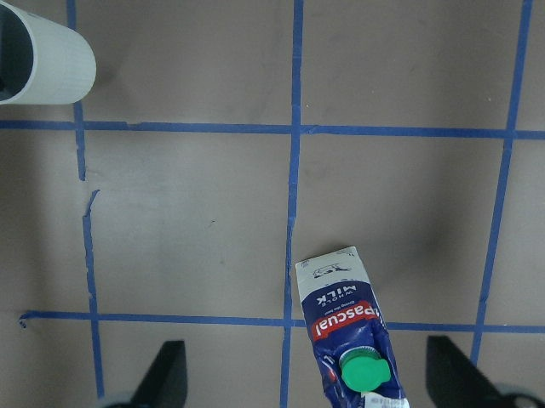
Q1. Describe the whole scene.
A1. A gray surface is marked with a grid of blue tape lines. A blue and white carton with a green cap lies near the bottom, between two dark, blurry gripper fingers. A white cylindrical object is partly visible in the upper left corner.

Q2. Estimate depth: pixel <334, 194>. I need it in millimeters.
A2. 455 millimeters.

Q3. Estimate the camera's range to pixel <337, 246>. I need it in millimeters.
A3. 469 millimeters.

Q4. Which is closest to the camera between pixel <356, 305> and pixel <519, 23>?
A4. Pixel <356, 305>.

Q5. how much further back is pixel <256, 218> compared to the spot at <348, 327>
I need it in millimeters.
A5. 160 millimeters.

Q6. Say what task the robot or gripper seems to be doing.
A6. Picking up a carton

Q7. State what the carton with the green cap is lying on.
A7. The carton is lying on a gray surface marked with blue tape.

